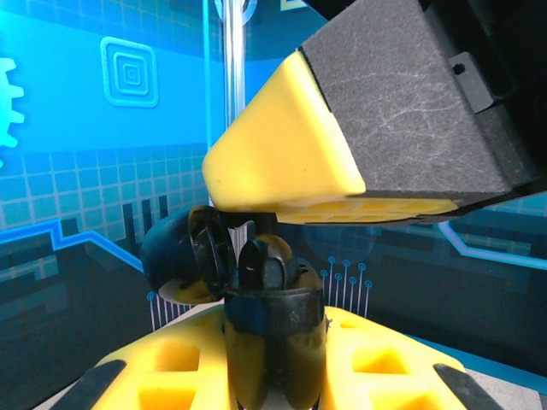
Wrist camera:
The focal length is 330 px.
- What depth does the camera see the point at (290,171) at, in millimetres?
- 72 millimetres from the camera.
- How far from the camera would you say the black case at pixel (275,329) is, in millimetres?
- I'd estimate 60 millimetres.
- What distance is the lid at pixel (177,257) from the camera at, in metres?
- That's 0.082 metres.
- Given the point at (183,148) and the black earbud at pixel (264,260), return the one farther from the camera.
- It's the point at (183,148).
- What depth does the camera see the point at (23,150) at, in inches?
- Close to 18.9 inches.
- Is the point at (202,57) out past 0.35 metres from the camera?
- yes
